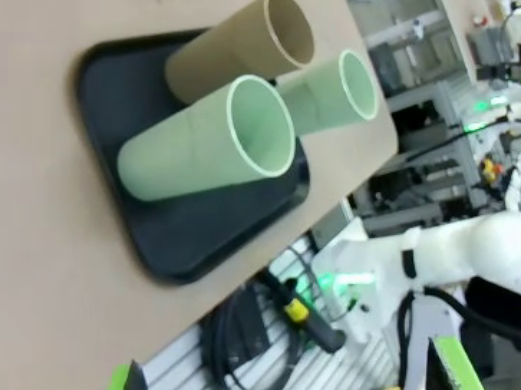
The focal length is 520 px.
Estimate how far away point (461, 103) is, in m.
2.230
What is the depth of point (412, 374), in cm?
112.3
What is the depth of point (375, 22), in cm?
344.1
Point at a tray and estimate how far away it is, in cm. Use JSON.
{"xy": [182, 235], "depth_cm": 54.8}
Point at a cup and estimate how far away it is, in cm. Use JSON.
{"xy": [266, 42], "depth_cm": 49.8}
